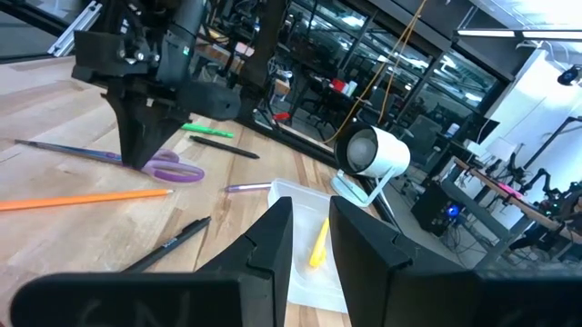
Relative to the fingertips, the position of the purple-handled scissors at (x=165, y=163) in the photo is higher.
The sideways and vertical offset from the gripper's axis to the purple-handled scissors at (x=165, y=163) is 7.3 inches left and 3.5 inches down.
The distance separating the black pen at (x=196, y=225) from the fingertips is 10.3 inches.
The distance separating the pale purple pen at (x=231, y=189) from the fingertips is 14.1 inches.
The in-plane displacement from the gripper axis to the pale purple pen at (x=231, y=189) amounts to 4.0 inches left and 5.5 inches down.
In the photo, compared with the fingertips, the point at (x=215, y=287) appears lower.
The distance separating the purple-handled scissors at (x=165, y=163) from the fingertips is 13.9 inches.
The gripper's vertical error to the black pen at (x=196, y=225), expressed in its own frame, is 5.1 inches down.
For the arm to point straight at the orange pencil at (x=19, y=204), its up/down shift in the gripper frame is 2.7 inches down.
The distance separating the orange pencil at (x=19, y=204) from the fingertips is 11.3 inches.
